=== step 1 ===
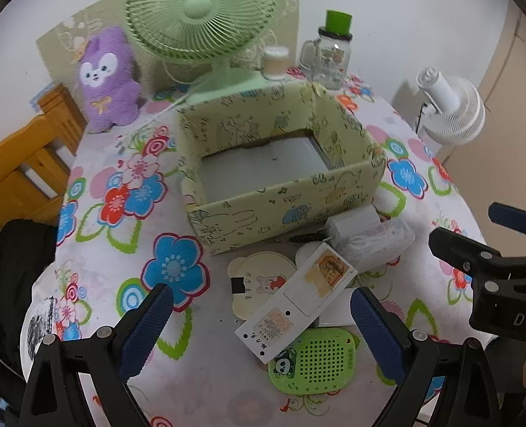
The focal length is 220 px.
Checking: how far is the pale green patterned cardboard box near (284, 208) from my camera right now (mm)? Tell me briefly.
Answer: Approximately 199mm.
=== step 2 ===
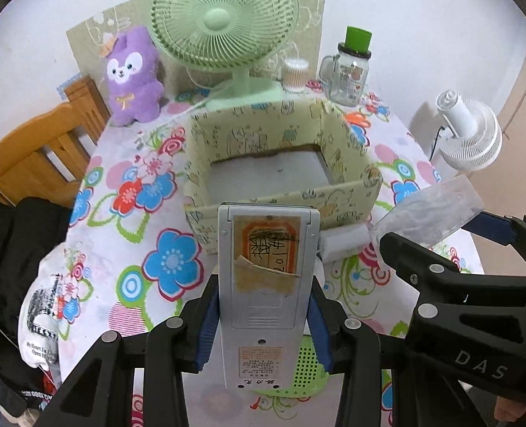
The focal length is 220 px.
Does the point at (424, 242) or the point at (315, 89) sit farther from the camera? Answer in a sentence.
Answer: The point at (315, 89) is the more distant one.
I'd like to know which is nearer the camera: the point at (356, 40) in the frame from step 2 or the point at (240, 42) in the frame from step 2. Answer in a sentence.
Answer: That would be the point at (240, 42) in the frame from step 2.
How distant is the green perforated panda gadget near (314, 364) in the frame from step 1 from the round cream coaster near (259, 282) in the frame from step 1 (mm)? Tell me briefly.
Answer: About 105mm apart.
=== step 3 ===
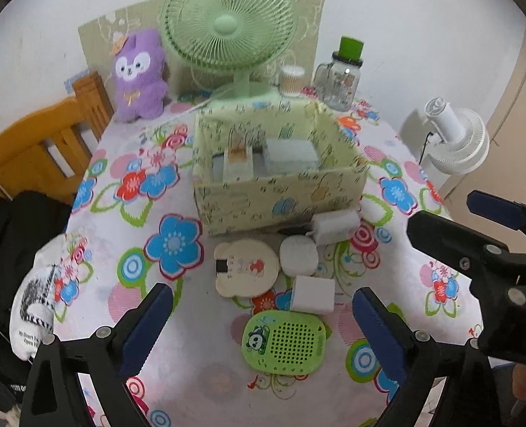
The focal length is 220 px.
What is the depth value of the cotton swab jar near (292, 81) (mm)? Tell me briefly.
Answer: 468mm from the camera.
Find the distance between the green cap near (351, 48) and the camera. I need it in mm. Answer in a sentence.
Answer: It's about 351mm away.
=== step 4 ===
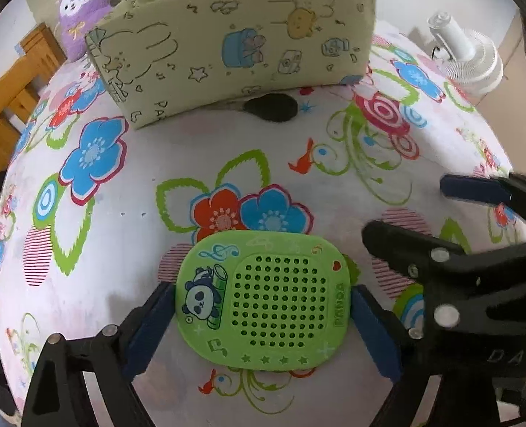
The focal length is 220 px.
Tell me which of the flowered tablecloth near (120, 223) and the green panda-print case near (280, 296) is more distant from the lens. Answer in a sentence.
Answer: The flowered tablecloth is further away.
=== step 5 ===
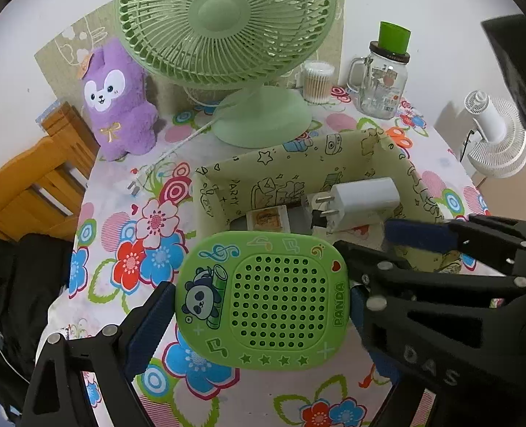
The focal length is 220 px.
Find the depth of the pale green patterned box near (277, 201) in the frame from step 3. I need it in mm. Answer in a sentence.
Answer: I'd estimate 243mm.
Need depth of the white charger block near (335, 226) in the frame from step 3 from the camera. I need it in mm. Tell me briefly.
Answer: Looks like 252mm.
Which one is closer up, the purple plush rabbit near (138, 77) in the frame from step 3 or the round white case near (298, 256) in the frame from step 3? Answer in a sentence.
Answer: The round white case is closer.
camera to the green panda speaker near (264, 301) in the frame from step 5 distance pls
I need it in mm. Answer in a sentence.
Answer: That's 104mm.
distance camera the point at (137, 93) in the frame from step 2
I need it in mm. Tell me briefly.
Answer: Roughly 358mm from the viewpoint.
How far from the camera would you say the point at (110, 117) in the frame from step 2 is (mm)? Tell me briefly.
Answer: About 450mm from the camera.
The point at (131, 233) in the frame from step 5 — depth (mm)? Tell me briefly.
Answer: Somewhere near 271mm.
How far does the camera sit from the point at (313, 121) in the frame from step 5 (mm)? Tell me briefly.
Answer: Looks like 354mm.
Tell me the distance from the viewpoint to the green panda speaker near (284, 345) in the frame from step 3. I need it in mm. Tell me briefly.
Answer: 210mm or so.
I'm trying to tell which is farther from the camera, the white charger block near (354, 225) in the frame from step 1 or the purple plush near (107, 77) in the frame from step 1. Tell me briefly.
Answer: the purple plush
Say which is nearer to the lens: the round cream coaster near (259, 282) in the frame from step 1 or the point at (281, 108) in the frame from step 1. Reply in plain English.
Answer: The round cream coaster near (259, 282) in the frame from step 1, by the look of it.
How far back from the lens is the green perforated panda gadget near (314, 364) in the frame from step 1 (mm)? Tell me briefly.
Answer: 182mm.
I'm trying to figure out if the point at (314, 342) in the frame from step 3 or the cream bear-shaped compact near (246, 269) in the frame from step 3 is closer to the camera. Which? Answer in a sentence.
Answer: The closer one is the point at (314, 342) in the frame from step 3.
